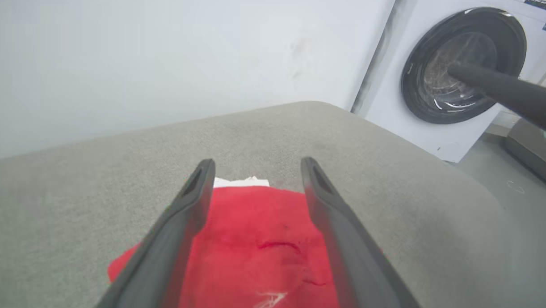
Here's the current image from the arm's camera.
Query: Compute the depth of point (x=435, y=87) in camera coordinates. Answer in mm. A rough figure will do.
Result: The depth is 1145 millimetres.
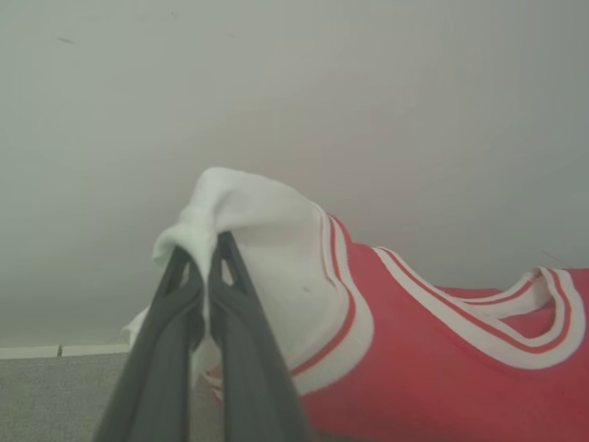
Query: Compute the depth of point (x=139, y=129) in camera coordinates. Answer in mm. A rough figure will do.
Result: The depth is 300 millimetres.
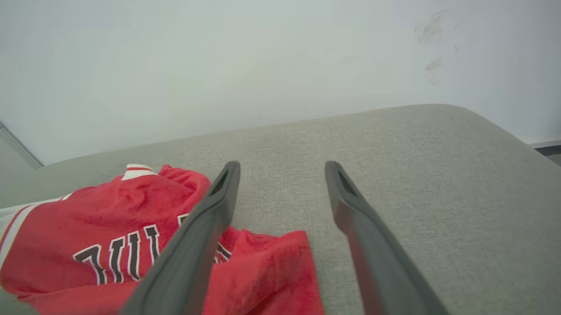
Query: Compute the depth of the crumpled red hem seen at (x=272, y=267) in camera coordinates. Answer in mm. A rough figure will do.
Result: The depth is 178 millimetres.
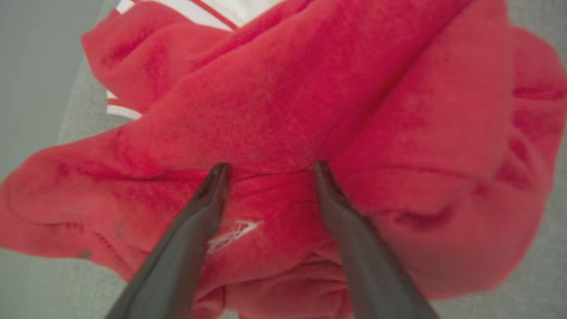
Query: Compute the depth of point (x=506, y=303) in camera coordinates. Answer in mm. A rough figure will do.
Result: The depth is 99 millimetres.
